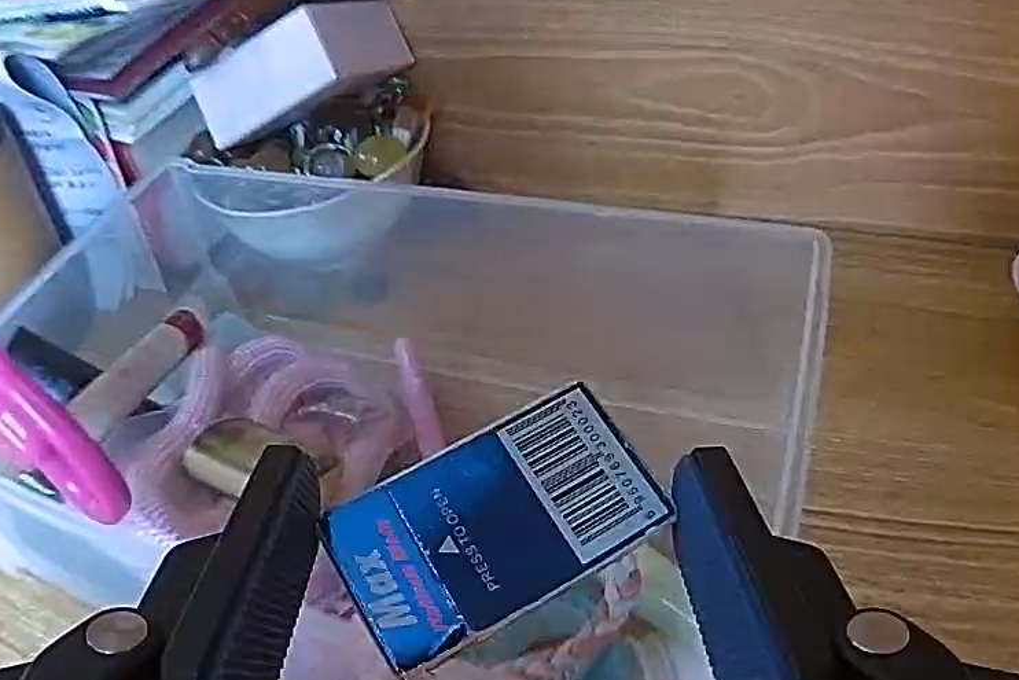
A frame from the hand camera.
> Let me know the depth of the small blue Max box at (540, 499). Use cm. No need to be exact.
Roughly 12 centimeters
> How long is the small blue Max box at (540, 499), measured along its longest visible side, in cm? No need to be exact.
Roughly 5 centimeters
